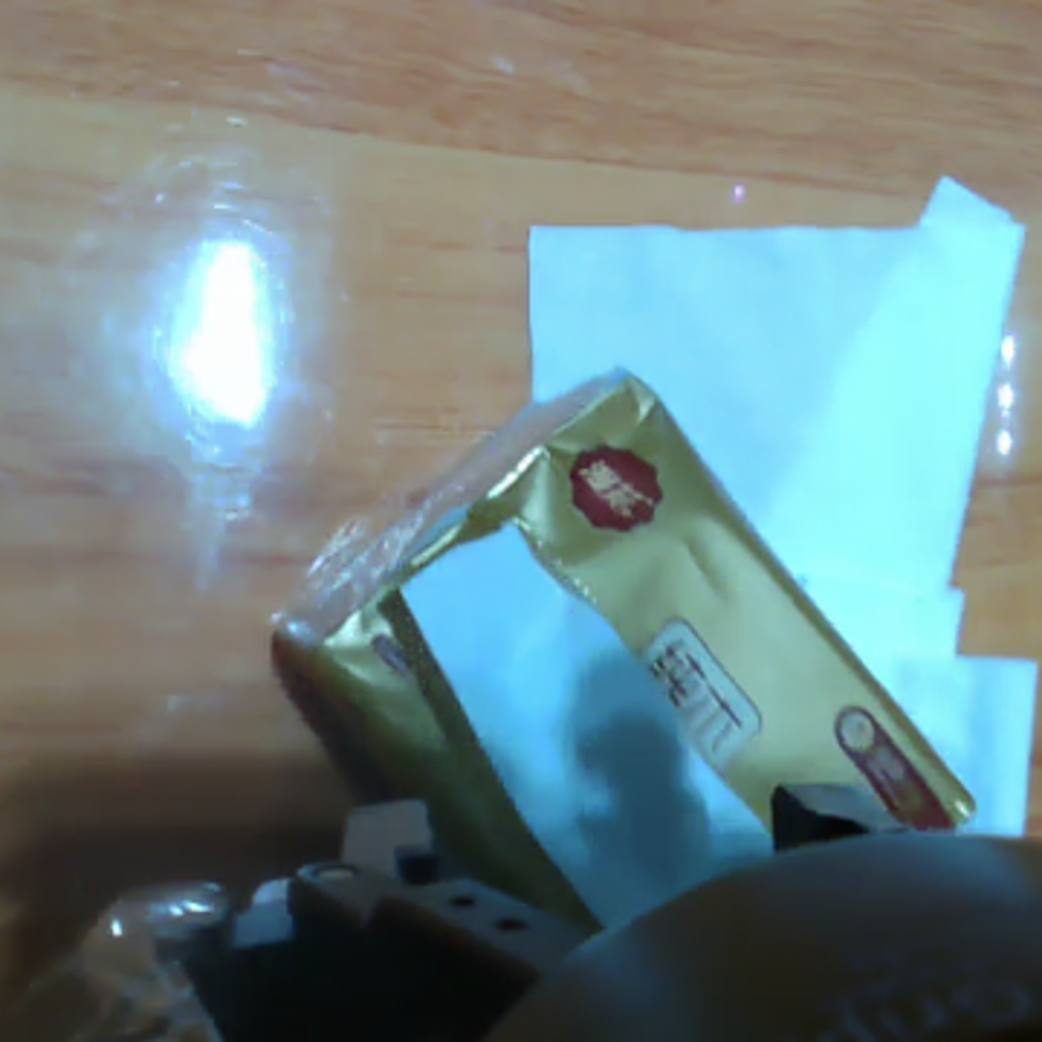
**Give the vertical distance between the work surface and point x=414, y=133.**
0 mm.

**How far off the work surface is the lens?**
303 mm.

